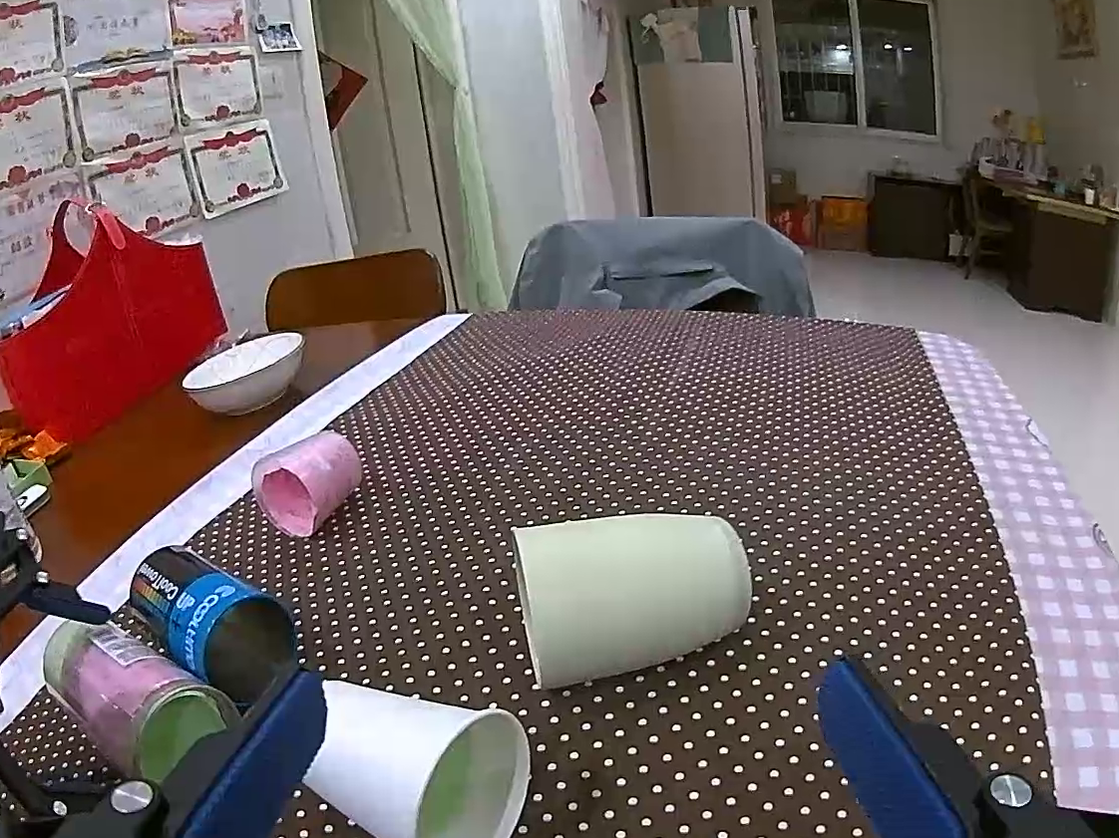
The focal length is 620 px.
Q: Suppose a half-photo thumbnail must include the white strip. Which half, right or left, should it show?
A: left
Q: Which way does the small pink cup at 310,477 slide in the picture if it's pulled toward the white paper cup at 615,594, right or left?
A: right
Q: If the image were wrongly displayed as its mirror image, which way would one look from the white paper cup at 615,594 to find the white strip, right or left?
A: right
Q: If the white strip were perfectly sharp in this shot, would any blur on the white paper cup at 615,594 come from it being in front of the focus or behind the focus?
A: in front of the focus
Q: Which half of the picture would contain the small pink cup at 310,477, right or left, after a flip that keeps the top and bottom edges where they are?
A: right
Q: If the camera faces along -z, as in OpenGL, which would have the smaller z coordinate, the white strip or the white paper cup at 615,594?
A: the white strip
